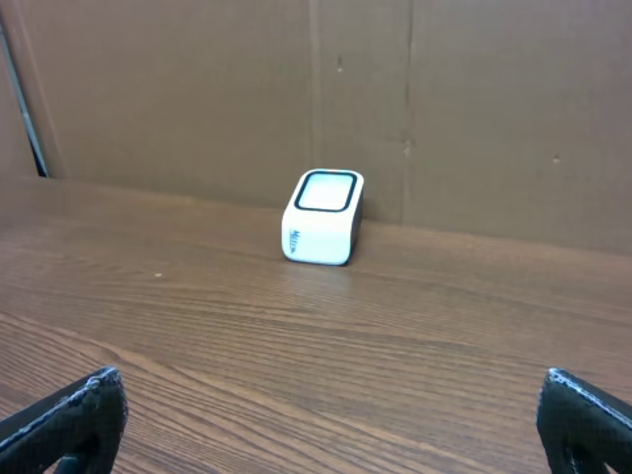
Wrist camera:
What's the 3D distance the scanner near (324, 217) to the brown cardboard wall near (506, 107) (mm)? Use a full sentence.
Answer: Measured point to point, the scanner near (324, 217) and the brown cardboard wall near (506, 107) are 267 mm apart.
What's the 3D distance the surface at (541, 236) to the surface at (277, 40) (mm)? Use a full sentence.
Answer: Measured point to point, the surface at (541, 236) and the surface at (277, 40) are 465 mm apart.
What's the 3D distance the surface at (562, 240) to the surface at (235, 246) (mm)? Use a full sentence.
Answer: Measured point to point, the surface at (562, 240) and the surface at (235, 246) are 445 mm apart.
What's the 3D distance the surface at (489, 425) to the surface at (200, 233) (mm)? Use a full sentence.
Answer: Measured point to point, the surface at (489, 425) and the surface at (200, 233) are 475 mm apart.
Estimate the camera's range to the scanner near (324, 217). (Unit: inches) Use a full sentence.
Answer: The distance from the camera to the scanner near (324, 217) is 20.6 in.
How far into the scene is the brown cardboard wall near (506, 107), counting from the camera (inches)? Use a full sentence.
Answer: The brown cardboard wall near (506, 107) has a depth from the camera of 20.7 in.
